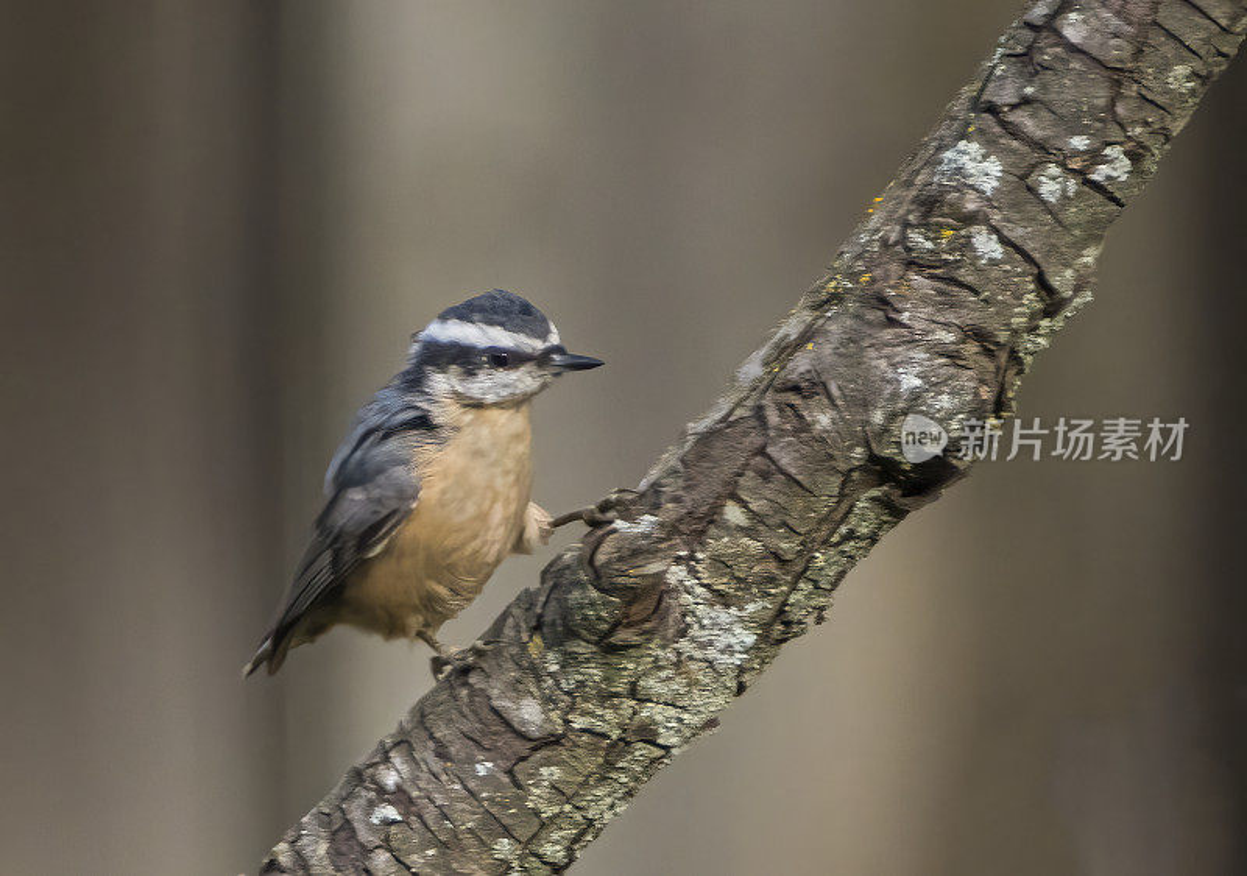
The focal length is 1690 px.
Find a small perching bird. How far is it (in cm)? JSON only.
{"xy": [430, 483], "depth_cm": 35.5}
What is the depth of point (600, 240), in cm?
48.0
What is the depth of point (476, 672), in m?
0.32
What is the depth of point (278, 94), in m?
0.50
